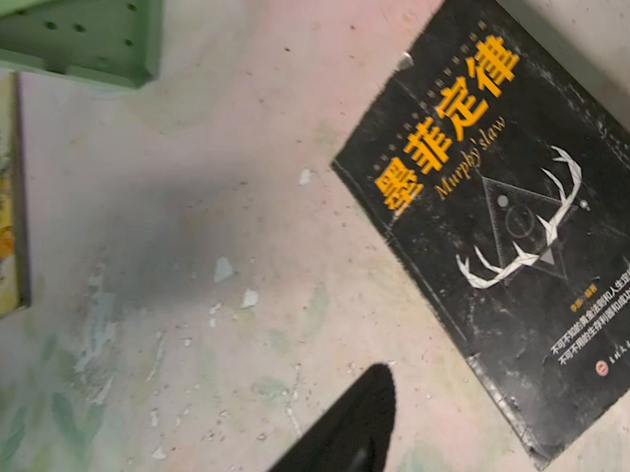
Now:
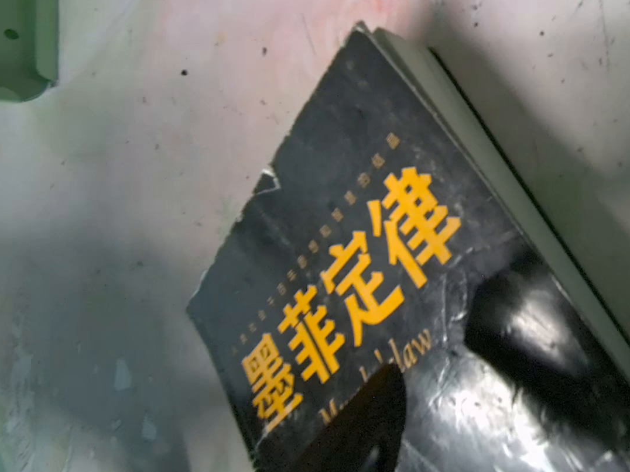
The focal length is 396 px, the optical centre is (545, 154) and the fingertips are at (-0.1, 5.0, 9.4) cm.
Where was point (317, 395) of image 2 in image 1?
[433, 179]
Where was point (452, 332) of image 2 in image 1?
[515, 115]
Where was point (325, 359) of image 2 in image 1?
[438, 156]
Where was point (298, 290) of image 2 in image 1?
[419, 123]
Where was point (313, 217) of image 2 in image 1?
[431, 76]
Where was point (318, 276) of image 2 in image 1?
[433, 110]
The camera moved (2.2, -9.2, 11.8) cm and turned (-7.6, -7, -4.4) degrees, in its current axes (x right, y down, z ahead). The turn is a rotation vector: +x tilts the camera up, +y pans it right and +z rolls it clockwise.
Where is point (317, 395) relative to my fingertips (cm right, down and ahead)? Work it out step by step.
Same point in image 1: (433, 179)
Lens distortion: small
Corrected for the turn = (433, 179) rotated by (7.6, 7, 4.4) degrees = (484, 120)
Shift in y = 120 − 395 = -275 px
Pixels from centre = 120 − 154 = -34 px
Depth = (focal length × move down − pixels from centre × move ahead) ÷ shift = (396 × (-9.2) − (-34) × 11.8) ÷ (-275) = (-3643.2 − (-401.2)) ÷ (-275) = -3242 ÷ (-275) = 11.8 cm
Right of the camera ≈ -6.9 cm
Down from the camera ≈ 6.7 cm
Offset = (right, down, depth) − fingertips = (-6.9, 6.7, 11.8) − (-0.1, 5.0, 9.4) = (-6.8, 1.7, 2.4) cm
Between the fingers? no
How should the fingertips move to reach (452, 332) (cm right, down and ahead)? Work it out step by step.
Same point in image 1: (515, 115)
Lens distortion: small
Corrected for the turn = (515, 115) rotated by (7.6, 7, 4.4) degrees = (569, 61)
Shift in y = 61 − 332 = -271 px
Pixels from centre = 61 − 154 = -93 px
Depth = (focal length × move down − pixels from centre × move ahead) ÷ shift = (396 × (-9.2) − (-93) × 11.8) ÷ (-271) = (-3643.2 − (-1097.4)) ÷ (-271) = -2545.8 ÷ (-271) = 9.4 cm
Right of the camera ≈ -2.2 cm
Down from the camera ≈ 3.9 cm
Offset = (right, down, depth) − fingertips = (-2.2, 3.9, 9.4) − (-0.1, 5.0, 9.4) = (-2.1, -1.1, 0.0) cm
Between the fingers? maybe
